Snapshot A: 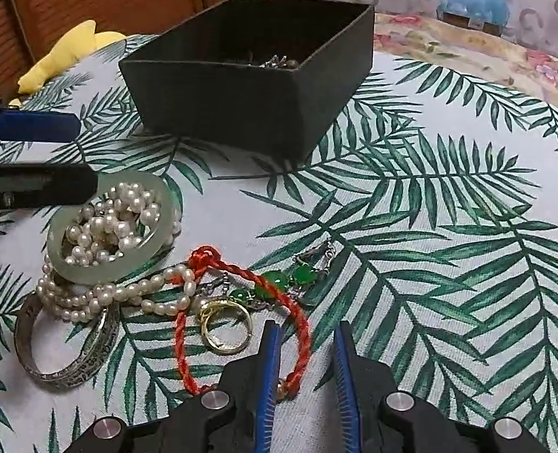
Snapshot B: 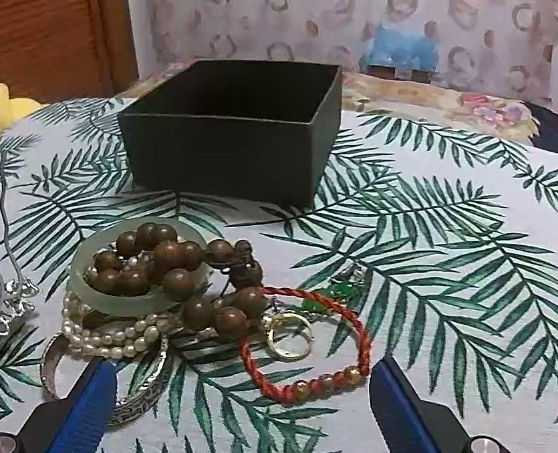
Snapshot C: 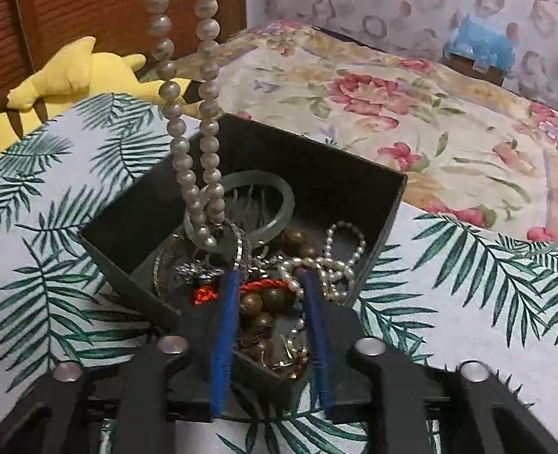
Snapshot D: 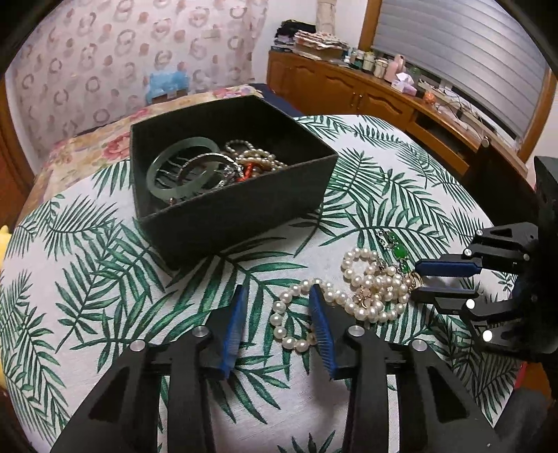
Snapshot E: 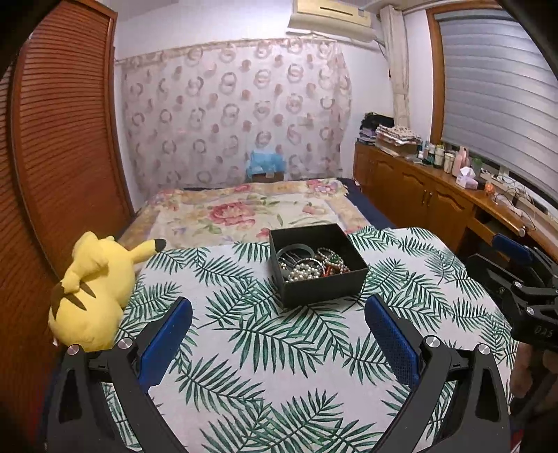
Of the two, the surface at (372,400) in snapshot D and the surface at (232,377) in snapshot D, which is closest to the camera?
Closer: the surface at (372,400) in snapshot D

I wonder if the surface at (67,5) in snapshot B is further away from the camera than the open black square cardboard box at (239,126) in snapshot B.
yep

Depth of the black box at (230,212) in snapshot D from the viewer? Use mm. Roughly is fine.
Depth: 119 mm.

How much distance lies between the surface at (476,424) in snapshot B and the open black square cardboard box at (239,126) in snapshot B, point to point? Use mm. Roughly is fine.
About 191 mm, straight-line.

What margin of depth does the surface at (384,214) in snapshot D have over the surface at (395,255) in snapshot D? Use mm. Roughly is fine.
Something like 27 mm.

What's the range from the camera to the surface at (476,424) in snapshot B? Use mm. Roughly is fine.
137 mm, roughly.

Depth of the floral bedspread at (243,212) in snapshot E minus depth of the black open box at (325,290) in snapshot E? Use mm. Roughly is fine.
My estimate is 874 mm.

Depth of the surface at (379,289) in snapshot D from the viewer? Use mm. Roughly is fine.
I'd say 135 mm.

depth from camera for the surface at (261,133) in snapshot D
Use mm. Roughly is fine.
Close to 199 mm.

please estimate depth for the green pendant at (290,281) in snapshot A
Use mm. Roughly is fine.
Depth: 145 mm.

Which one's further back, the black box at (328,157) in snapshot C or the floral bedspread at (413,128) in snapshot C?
The floral bedspread is farther.

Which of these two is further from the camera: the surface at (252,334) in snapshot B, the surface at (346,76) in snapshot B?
It would be the surface at (346,76) in snapshot B.

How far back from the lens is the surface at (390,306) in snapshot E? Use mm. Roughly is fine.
Its depth is about 297 mm.

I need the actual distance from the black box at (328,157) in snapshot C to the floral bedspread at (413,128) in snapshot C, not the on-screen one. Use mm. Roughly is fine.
Roughly 737 mm in a straight line.

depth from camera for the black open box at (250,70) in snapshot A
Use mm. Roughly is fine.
156 mm or so.

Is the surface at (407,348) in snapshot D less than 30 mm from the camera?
nope

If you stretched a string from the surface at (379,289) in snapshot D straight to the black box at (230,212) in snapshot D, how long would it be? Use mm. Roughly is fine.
About 110 mm, straight-line.

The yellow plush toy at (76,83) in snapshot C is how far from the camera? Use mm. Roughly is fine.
I'd estimate 537 mm.

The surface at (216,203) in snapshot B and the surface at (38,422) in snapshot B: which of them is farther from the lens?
The surface at (216,203) in snapshot B is farther.

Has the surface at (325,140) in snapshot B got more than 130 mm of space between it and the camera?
yep

